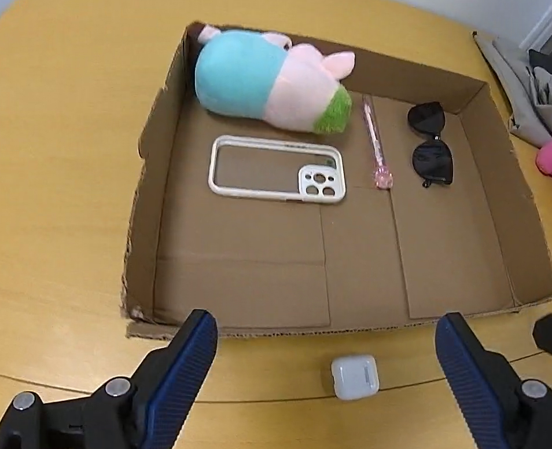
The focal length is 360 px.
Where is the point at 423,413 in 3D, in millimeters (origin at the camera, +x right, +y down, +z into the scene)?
(158, 215, 334)

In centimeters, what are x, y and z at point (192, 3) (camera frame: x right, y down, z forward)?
(-17.1, -40.8, 56.4)

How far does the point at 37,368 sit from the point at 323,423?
30.3cm

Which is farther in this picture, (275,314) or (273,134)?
(273,134)

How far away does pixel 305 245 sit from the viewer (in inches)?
15.63

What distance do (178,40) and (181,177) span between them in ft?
0.880

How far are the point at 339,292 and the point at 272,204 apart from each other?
12.6cm

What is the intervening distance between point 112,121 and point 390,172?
383 millimetres

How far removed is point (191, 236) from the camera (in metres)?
0.380

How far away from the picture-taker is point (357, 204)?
0.431 m

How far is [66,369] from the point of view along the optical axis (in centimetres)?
29.9

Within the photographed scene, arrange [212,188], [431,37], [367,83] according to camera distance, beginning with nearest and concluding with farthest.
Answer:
[212,188] < [367,83] < [431,37]

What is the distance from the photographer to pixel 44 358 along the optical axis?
297mm

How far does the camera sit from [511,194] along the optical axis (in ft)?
1.404

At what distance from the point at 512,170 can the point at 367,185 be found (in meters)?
0.222

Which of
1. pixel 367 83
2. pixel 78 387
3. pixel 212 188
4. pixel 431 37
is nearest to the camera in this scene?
pixel 78 387

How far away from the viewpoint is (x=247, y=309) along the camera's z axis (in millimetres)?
359

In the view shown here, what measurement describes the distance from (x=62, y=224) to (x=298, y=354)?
0.980 feet

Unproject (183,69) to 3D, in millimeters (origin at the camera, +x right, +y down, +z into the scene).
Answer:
(-124, -196, 420)

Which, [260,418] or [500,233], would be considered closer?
[260,418]

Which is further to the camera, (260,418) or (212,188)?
(212,188)

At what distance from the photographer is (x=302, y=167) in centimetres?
43.5

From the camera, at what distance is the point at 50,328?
0.312 metres
